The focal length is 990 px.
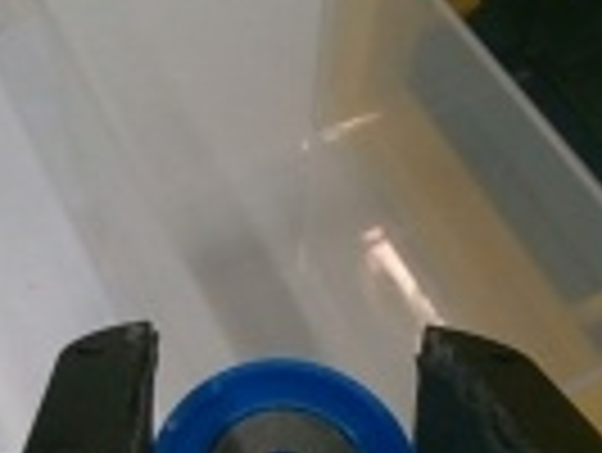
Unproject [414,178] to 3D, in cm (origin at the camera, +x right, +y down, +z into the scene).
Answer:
(2.8, -1.1, 25.5)

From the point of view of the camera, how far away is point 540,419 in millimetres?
81

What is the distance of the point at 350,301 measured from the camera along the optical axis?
0.889 ft

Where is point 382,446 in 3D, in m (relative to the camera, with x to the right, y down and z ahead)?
(0.007, 0.019, 0.086)

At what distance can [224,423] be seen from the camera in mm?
85

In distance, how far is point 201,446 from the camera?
8.5 cm

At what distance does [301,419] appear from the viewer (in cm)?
8.6

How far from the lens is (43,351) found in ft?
0.84

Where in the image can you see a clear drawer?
(296,147)

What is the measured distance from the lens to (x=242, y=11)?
226 mm

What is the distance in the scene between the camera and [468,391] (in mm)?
87
